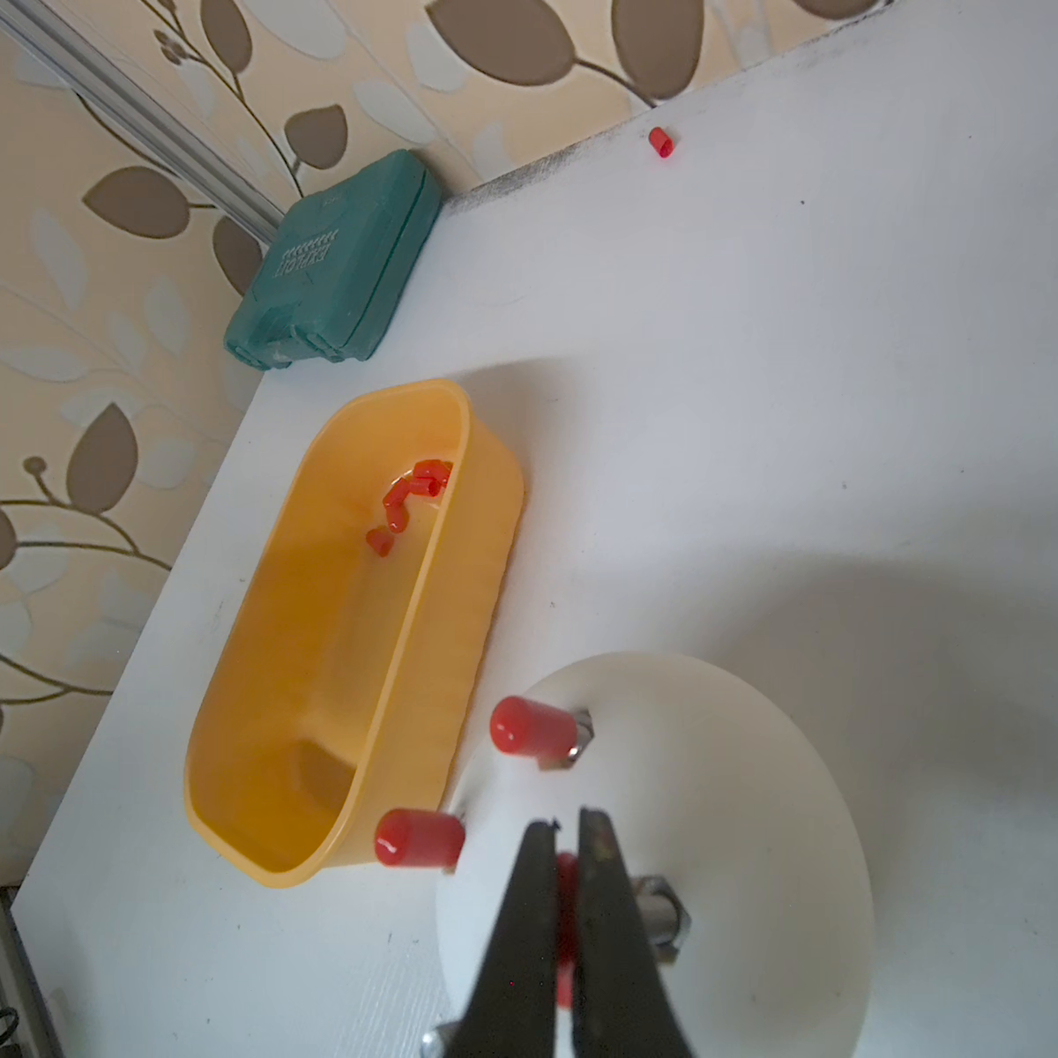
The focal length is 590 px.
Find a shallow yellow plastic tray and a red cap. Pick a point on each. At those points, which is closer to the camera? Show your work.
Shallow yellow plastic tray: pixel (334, 703), depth ≈ 38.9 cm
Red cap: pixel (416, 839), depth ≈ 13.9 cm
Compare the depths: 13.9 < 38.9
Answer: red cap
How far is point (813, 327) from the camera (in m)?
0.285
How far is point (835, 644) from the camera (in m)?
0.225
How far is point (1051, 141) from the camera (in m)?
0.251
